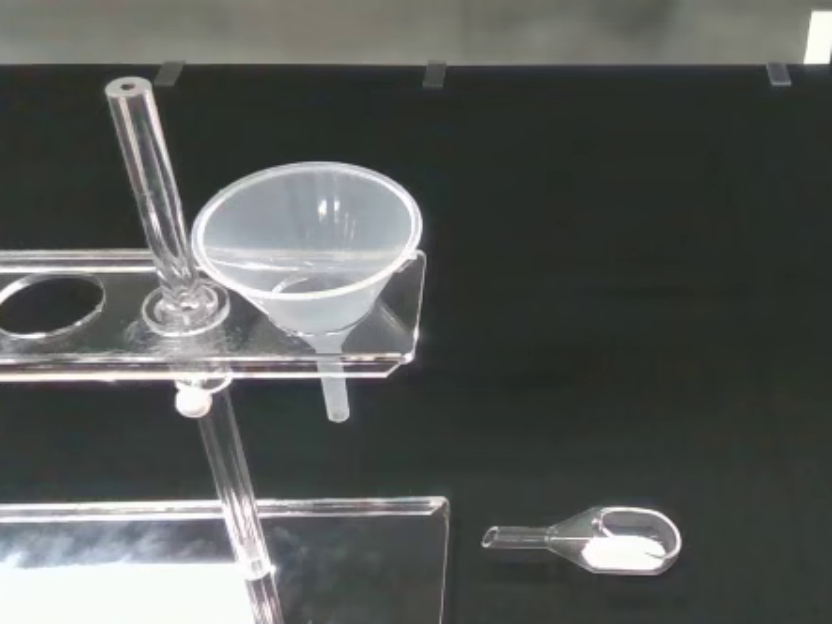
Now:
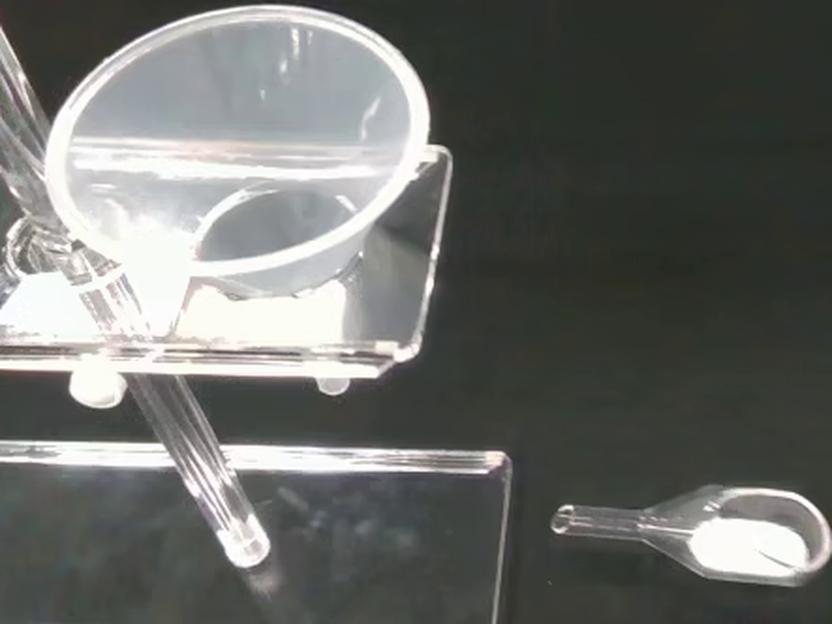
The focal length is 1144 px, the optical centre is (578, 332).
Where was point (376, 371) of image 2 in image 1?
[385, 373]
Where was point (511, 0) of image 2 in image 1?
[435, 196]
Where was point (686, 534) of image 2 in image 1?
[579, 541]
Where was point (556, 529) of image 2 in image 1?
[485, 544]
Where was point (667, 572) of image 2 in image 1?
[566, 573]
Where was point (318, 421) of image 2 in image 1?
[301, 484]
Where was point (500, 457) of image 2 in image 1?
[441, 500]
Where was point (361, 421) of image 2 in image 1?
[334, 483]
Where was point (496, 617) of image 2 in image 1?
[442, 607]
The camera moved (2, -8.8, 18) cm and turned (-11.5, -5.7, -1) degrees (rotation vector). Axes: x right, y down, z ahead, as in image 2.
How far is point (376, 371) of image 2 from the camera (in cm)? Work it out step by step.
In image 1: (385, 373)
Lens distortion: small
Without the rotation = (385, 373) rotated by (11.5, 5.7, 1) degrees = (500, 140)
Shift in y = 140 − 371 = -231 px
Pixels from centre = 140 − 332 = -192 px
Depth = (focal length × move down − pixels from centre × move ahead) ÷ shift = (1144 × (-8.8) − (-192) × 18) ÷ (-231) = (-10067.2 − (-3456)) ÷ (-231) = -6611.2 ÷ (-231) = 28.6 cm
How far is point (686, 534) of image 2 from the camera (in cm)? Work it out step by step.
In image 1: (579, 541)
Lens distortion: small
Without the rotation = (579, 541) rotated by (11.5, 5.7, 1) degrees = (691, 310)
Shift in y = 310 − 534 = -224 px
Pixels from centre = 310 − 332 = -22 px
Depth = (focal length × move down − pixels from centre × move ahead) ÷ shift = (1144 × (-8.8) − (-22) × 18) ÷ (-224) = (-10067.2 − (-396)) ÷ (-224) = -9671.2 ÷ (-224) = 43.2 cm
